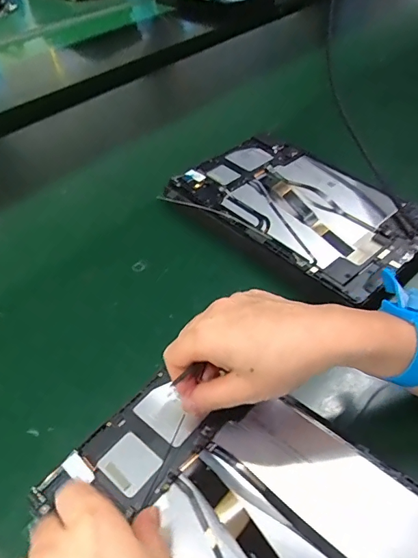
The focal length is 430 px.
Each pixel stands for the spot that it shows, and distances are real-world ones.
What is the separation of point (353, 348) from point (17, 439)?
0.762ft

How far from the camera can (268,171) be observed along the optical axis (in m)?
0.467

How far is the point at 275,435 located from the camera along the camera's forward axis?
270 millimetres

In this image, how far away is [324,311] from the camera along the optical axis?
0.790 feet

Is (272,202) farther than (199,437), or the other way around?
(272,202)

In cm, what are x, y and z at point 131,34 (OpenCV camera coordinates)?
(-20.7, -65.1, 119.3)

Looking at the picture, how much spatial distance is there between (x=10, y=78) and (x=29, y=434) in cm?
126.4

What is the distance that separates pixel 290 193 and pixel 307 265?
0.095 meters

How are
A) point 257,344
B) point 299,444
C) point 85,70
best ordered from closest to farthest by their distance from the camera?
point 257,344, point 299,444, point 85,70

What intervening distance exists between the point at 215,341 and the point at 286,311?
0.143 feet

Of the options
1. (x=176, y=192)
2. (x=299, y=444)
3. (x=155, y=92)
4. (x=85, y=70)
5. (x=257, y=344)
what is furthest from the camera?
(x=85, y=70)

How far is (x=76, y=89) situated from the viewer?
2.168ft

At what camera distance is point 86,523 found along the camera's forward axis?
6.51 inches

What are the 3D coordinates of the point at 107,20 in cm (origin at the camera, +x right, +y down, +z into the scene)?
(-26.0, -66.3, 115.1)

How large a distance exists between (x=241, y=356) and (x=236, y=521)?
0.297 ft

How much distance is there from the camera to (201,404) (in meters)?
0.251

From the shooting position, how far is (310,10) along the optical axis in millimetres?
1063

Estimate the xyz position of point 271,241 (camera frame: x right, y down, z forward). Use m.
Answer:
(0.056, -0.034, 0.390)

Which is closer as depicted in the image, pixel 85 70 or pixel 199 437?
pixel 199 437

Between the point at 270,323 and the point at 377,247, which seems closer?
the point at 270,323

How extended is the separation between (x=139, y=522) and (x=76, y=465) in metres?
0.073

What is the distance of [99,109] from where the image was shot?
1.120 meters

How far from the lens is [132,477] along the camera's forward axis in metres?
0.257
